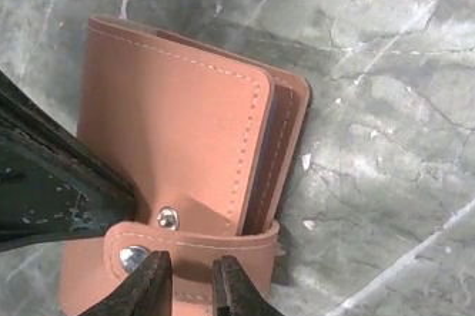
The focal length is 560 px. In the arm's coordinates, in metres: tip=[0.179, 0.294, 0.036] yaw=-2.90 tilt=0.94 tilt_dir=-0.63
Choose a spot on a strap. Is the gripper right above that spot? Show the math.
Strap: pixel (203, 244)
Going straight down, the gripper lands at: (202, 259)
Offset right in the picture ≈ -0.001 m
Offset up in the picture ≈ 0.003 m
Picture right, in the arm's axes = (cos(yaw), sin(yaw)) = (cos(-2.90), sin(-2.90)) = (-0.971, -0.239)
Picture up, in the arm's axes = (-sin(yaw), cos(yaw)) = (0.239, -0.971)
Move = offset right × picture right + offset up × picture up = -0.001 × (-0.971, -0.239) + 0.003 × (0.239, -0.971) = (0.002, -0.003) m
Target = tip + move = (0.179, 0.294) + (0.002, -0.003) = (0.181, 0.291) m
Length of the move = √(0.002² + (-0.003)²) = 0.004 m
Lined up (within 0.02 m)? 0.004 < 0.02, so yes
